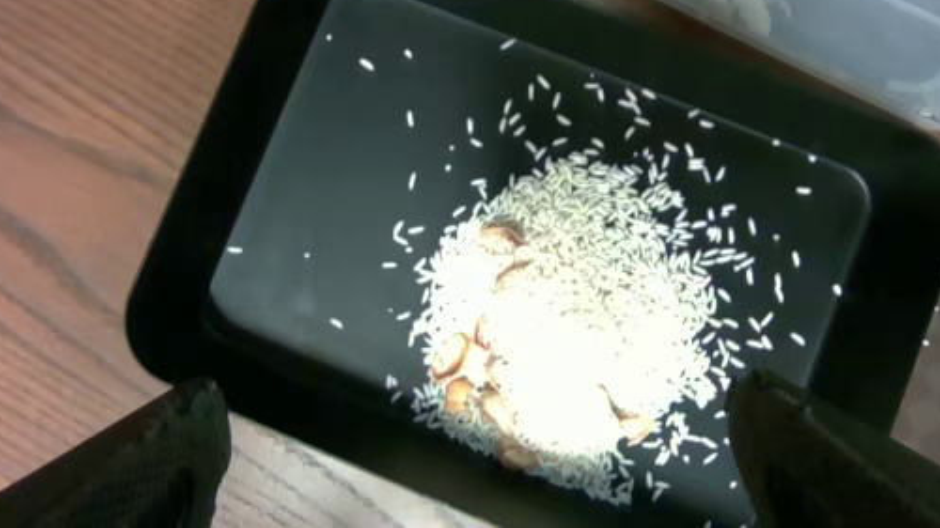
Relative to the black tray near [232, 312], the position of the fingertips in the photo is lower.
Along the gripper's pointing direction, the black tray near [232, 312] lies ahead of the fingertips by 5.5 inches.
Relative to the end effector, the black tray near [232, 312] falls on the left.
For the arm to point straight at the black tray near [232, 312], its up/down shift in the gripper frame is 3.5 inches down.
